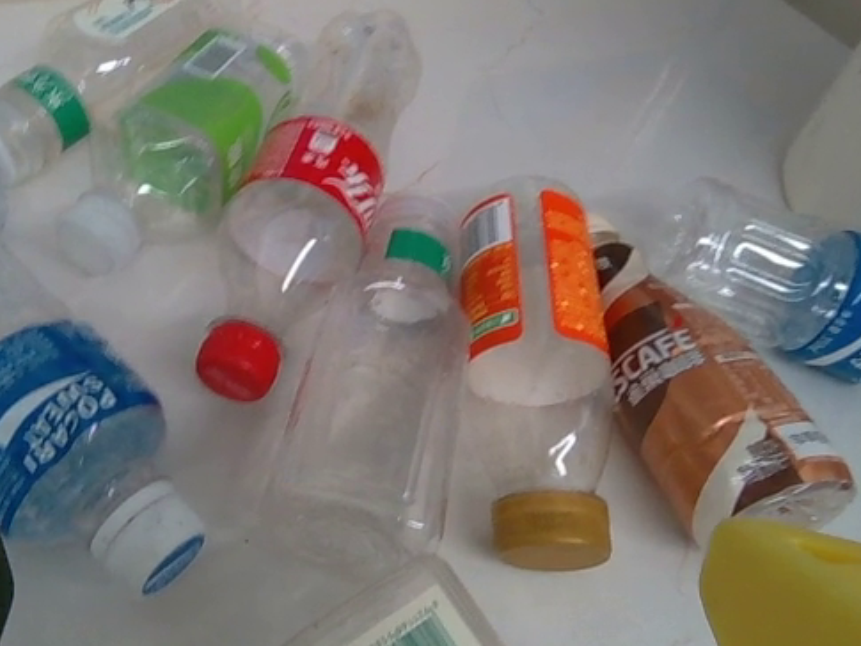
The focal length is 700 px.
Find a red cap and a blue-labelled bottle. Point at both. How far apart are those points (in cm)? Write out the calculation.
Red cap: at (240, 352), depth ≈ 25.4 cm
Blue-labelled bottle: at (43, 426), depth ≈ 21.0 cm
Offset across the image ≈ 5.7 cm
Depth offset = 25.4 − 21.0 = 4.4 cm
Distance = √(offset across the image² + depth offset²) = √(5.7² + 4.4²) = 7.2 cm
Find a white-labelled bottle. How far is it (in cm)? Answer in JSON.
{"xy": [102, 50], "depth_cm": 33.8}
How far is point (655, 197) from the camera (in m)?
0.41
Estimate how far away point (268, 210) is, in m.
0.29
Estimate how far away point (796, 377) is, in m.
0.34
